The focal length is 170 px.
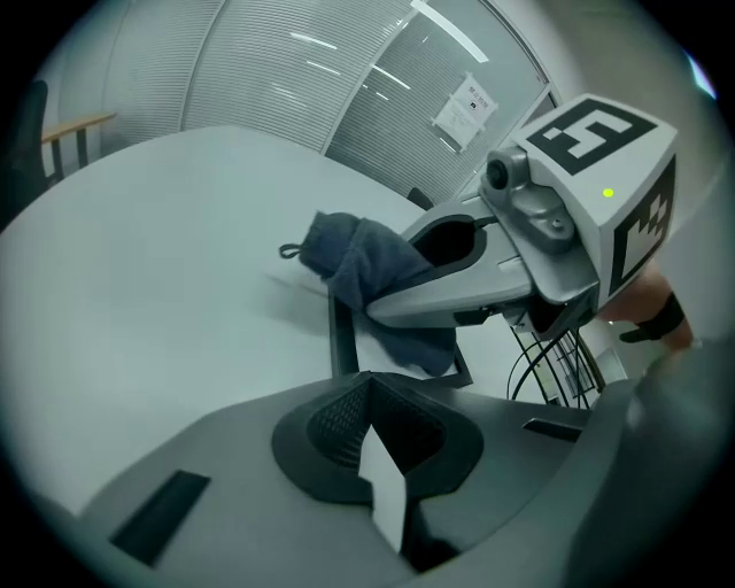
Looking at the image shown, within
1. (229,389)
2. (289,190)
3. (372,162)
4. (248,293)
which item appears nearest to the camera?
(229,389)

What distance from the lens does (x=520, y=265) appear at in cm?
6.8

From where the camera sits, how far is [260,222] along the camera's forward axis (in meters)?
0.159

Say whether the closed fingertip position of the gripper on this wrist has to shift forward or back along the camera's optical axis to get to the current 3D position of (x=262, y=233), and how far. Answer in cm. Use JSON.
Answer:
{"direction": "forward", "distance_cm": 4.1}

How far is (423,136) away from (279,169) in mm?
1209

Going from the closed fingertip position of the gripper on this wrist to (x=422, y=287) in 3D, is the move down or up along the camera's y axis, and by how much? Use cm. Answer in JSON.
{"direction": "up", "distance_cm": 5.6}

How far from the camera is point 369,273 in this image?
103mm

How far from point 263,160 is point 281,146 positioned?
235 millimetres

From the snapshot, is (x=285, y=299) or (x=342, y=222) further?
(x=285, y=299)

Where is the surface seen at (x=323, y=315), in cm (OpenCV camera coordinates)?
(-3.6, 1.8, 13.0)

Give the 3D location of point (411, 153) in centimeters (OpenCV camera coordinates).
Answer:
(30.3, -99.9, 103.4)

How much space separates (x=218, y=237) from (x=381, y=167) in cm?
131.3

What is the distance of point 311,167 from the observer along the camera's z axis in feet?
1.245

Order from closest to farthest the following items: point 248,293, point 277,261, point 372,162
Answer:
point 248,293, point 277,261, point 372,162

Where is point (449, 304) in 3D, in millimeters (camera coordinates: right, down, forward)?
(42, 7, 86)

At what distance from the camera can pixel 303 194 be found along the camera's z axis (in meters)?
0.250

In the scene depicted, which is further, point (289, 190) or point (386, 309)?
point (289, 190)

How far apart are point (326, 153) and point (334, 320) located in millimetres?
1298

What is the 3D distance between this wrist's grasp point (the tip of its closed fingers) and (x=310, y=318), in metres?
0.063

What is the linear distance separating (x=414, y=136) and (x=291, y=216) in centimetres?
129.9

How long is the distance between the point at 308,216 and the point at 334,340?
174mm

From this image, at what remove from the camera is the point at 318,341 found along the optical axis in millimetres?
115

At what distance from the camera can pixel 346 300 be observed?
11.3 centimetres

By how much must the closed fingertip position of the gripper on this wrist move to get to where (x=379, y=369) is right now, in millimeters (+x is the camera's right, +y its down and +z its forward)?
(0, 5, 15)

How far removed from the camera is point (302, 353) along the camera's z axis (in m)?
0.104

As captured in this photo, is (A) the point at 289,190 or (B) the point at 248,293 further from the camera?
(A) the point at 289,190

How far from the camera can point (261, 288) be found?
0.116 meters
